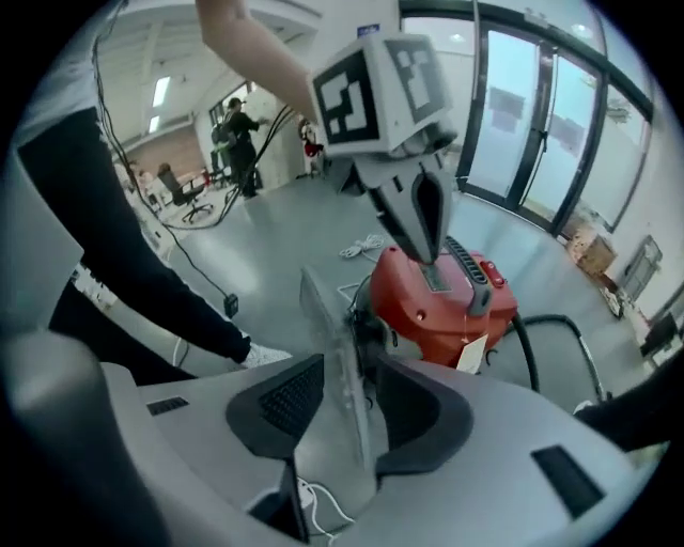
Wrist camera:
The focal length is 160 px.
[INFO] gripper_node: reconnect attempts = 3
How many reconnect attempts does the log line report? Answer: The log line reports 3 reconnect attempts.
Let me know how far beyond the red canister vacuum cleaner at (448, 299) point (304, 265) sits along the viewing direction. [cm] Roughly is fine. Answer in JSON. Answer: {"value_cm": 66}
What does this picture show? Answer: A fisheye view from a gripper shows an office-like room with a grey floor, glass doors, people, and a second gripper with black-and-white markers above a red machine with a black hose.
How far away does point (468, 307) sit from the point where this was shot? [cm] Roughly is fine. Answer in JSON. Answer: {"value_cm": 18}
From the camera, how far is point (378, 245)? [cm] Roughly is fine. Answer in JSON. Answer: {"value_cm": 95}
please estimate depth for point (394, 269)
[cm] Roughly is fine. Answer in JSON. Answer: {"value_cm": 23}
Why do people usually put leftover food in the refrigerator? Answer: The cold slows the growth of germs, so the food stays fresh for longer.
